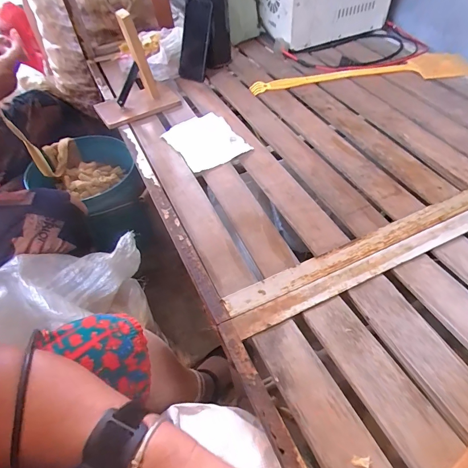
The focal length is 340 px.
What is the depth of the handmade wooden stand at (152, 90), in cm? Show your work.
Opposite edges: (117, 11), (175, 107)
Actual span ≈ 23.5 cm
Apparent span = √((175 − 117)² + (107 − 11)²) = 112 px
Distance from the camera = focal length × actual span / apparent span = 340 × 23.5 / 112 = 71.3 cm
